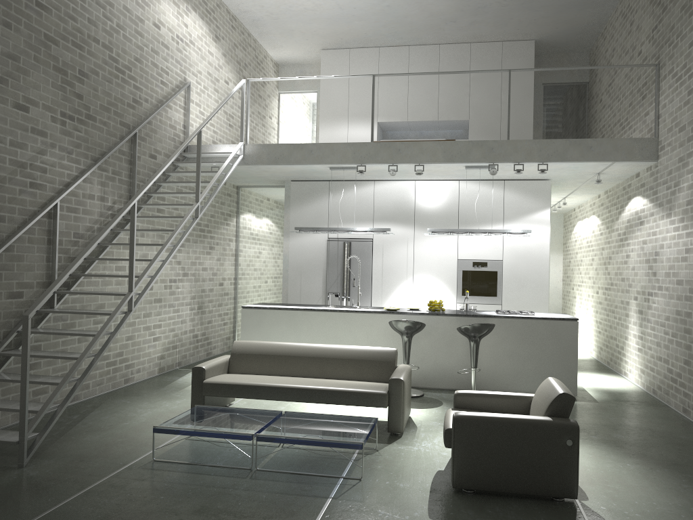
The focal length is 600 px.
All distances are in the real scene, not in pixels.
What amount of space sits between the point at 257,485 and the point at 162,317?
4.65 m

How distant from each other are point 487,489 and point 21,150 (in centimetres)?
500

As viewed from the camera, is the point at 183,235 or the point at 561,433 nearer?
the point at 561,433

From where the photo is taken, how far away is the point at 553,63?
40.0 ft

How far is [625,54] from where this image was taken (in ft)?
30.6

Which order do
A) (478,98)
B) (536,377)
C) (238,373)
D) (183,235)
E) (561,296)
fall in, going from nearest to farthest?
(238,373), (183,235), (536,377), (478,98), (561,296)

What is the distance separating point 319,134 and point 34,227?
286 inches

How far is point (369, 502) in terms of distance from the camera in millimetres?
3936

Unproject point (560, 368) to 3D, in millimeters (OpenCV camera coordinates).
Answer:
(2654, 1350, 7459)

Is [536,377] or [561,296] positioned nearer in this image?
[536,377]

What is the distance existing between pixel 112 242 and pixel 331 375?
3032mm

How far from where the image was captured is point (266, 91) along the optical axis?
1248 cm

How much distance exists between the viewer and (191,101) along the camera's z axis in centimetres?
906

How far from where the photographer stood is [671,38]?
7281 mm

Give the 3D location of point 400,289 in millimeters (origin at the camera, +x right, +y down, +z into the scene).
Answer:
(874, 478, 9754)

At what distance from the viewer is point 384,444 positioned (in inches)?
206

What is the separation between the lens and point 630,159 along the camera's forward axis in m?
7.73

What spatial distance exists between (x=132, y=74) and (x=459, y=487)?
616 cm

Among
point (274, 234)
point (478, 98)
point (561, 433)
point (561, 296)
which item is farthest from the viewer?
point (561, 296)

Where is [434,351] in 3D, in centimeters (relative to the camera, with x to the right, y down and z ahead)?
(114, 118, 775)

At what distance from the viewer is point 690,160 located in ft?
21.6

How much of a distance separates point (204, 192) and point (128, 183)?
93cm
